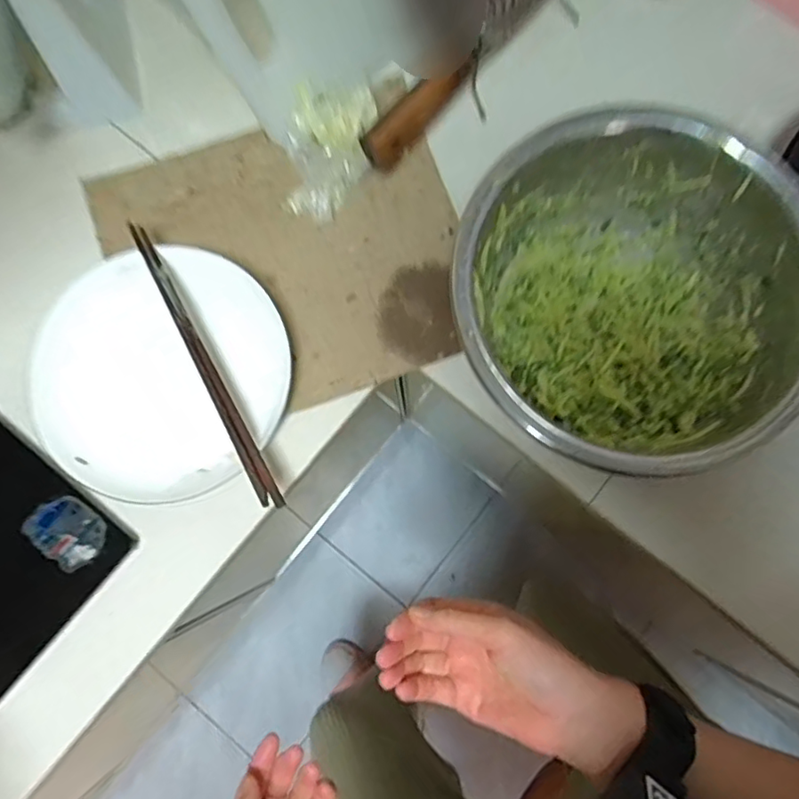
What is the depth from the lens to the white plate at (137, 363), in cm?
45.6
